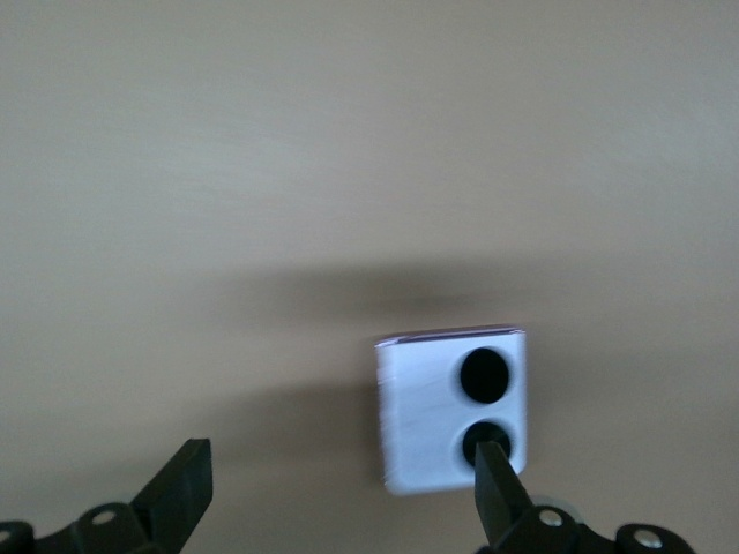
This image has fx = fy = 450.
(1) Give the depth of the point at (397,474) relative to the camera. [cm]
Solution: 23.5 cm.
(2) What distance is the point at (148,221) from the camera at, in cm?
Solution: 22.2 cm.
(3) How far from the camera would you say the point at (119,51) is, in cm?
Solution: 21.1 cm.
